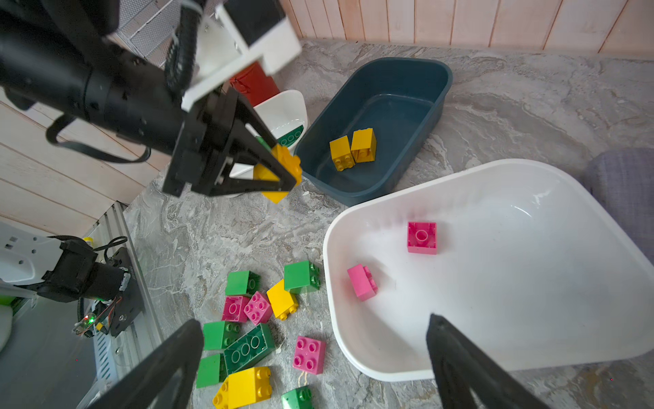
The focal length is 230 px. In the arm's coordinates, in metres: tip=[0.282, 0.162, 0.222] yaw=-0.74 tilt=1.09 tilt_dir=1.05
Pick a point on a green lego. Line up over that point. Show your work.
Green lego: pixel (255, 344)
Where the gripper would land: (382, 349)
Error right in the picture ≈ -0.161 m
Error up in the picture ≈ 0.009 m
Picture right, in the arm's axes = (cos(yaw), sin(yaw)) = (cos(-0.74), sin(-0.74)) = (0.738, -0.674)
Picture up, in the arm's axes = (-sin(yaw), cos(yaw)) = (0.674, 0.738)
Move = error right * picture right + error up * picture up = -0.161 * (0.738, -0.674) + 0.009 * (0.674, 0.738) = (-0.113, 0.115) m
New position = tip + move = (0.282, 0.162) + (-0.113, 0.115) = (0.169, 0.277) m
Distance to move = sqrt((-0.113)^2 + 0.115^2) = 0.161 m
Lined up to begin with (within 0.02 m)? 0.161 >= 0.02, so no
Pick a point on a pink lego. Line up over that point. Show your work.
Pink lego: pixel (310, 348)
Where the gripper would land: (382, 349)
Error right in the picture ≈ -0.081 m
Error up in the picture ≈ 0.002 m
Picture right, in the arm's axes = (cos(yaw), sin(yaw)) = (cos(-0.74), sin(-0.74)) = (0.738, -0.674)
Picture up, in the arm's axes = (-sin(yaw), cos(yaw)) = (0.674, 0.738)
Move = error right * picture right + error up * picture up = -0.081 * (0.738, -0.674) + 0.002 * (0.674, 0.738) = (-0.058, 0.056) m
New position = tip + move = (0.282, 0.162) + (-0.058, 0.056) = (0.224, 0.218) m
Distance to move = sqrt((-0.058)^2 + 0.056^2) = 0.081 m
Lined up to begin with (within 0.02 m)? 0.081 >= 0.02, so no
